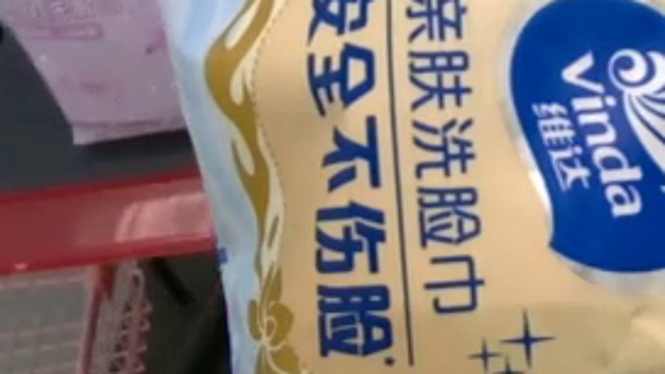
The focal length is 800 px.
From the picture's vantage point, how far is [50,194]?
15.74 inches

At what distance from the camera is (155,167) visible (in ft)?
1.291

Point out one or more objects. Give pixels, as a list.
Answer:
- tall pack [495, 160]

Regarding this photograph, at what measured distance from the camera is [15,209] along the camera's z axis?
1.325 feet

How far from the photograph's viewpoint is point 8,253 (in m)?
0.413

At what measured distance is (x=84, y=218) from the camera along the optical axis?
0.402 metres
